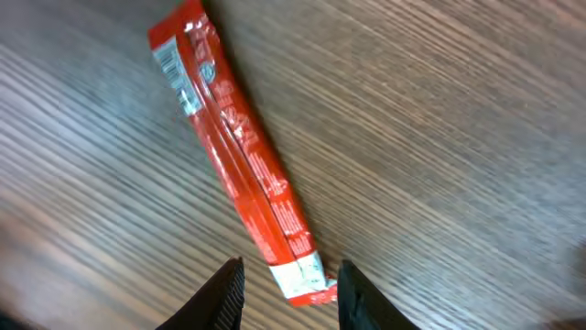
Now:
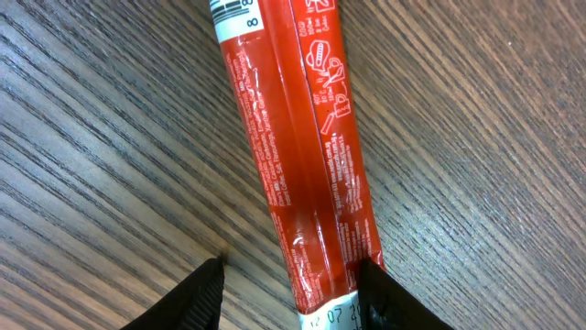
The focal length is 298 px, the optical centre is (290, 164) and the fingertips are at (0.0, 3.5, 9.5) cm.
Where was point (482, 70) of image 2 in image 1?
[371, 102]
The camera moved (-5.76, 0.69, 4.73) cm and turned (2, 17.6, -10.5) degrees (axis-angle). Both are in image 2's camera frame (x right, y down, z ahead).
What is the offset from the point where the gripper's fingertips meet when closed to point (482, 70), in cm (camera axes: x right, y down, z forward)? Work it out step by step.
Match in image 1: (371, 102)
Lens distortion: small
Corrected for the turn = (371, 102) rotated by (-2, -17.6, 10.5) degrees = (286, 122)
Disparity in x = 286 - 482 = -196 px
Pixels from centre = 286 - 290 = -4 px
Depth = (focal length × move right - pixels from centre × move ahead) / disparity = (298 × (-5.76) - (-4) × 4.73) / (-196) = (-1716.48 - (-18.92)) / (-196) = -1697.56 / (-196) = 8.7 cm
Right of the camera = (x - centre x) × depth / focal length = (482 - 290) × 8.7 / 298 = 5.6 cm
Down from the camera = (y - centre y) × depth / focal length = (70 - 164) × 8.7 / 298 = -2.7 cm
From the fingertips = (right, down, depth) - fingertips = (5.6, -2.7, 8.7) - (0.0, 3.5, 9.5) = (5.6, -6.2, -0.8) cm
If I closed now, would that point be between the fingertips? no
